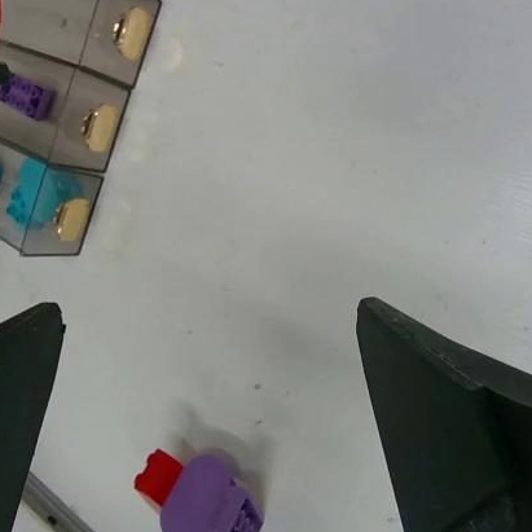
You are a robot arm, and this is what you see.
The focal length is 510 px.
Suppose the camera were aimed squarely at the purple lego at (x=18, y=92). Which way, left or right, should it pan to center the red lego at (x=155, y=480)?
Right.
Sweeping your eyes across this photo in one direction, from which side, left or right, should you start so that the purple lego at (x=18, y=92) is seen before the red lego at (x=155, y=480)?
Left.
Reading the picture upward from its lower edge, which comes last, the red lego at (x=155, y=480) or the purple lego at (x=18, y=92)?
The purple lego.
